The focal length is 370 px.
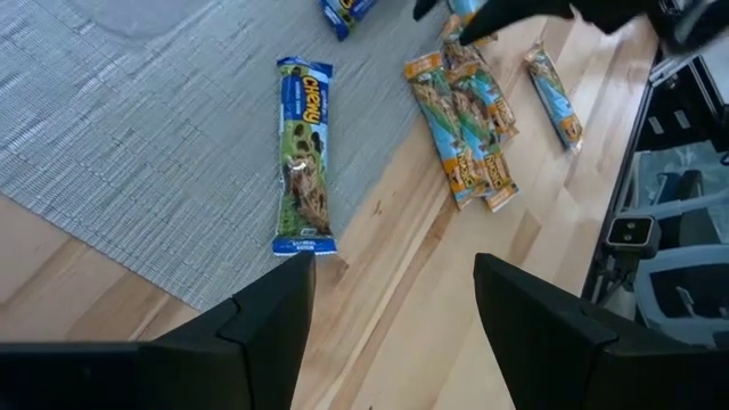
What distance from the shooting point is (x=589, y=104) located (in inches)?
18.77

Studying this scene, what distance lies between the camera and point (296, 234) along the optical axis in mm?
230

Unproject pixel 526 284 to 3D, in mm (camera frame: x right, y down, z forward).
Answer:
(36, 17, 84)

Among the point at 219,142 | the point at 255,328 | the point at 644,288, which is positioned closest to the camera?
the point at 255,328

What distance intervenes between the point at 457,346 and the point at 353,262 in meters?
0.126

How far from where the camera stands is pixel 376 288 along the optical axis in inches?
10.68

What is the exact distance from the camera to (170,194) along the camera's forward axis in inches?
8.00

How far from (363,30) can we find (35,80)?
207 millimetres

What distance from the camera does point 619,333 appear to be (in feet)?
0.205

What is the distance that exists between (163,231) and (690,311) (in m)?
1.434

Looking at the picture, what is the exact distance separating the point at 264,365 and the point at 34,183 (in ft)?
0.587

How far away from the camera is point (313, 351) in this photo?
0.790ft

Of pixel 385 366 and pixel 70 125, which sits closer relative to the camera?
pixel 70 125

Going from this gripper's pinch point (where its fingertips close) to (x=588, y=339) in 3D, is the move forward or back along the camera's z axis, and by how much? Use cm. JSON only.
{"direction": "back", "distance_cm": 4.8}

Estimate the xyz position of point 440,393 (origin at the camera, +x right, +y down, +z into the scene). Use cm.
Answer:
(5.9, 14.9, 29.6)

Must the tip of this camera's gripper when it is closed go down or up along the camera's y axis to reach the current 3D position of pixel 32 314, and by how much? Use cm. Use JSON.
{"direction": "down", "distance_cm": 3.0}

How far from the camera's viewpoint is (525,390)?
3.16 inches

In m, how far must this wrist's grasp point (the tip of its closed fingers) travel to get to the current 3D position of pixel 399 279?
0.178

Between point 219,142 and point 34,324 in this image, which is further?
point 219,142

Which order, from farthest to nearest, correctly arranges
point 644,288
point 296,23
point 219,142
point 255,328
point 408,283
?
point 644,288
point 408,283
point 296,23
point 219,142
point 255,328

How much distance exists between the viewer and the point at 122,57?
0.196m

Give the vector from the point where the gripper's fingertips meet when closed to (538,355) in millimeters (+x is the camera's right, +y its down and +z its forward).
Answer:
(25, 11, -34)

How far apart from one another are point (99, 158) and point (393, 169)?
0.617 ft

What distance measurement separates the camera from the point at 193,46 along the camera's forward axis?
0.216m

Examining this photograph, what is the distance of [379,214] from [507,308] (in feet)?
0.639

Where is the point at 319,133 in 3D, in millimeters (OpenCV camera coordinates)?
(-31, -48, 239)

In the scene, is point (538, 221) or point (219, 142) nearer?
point (219, 142)
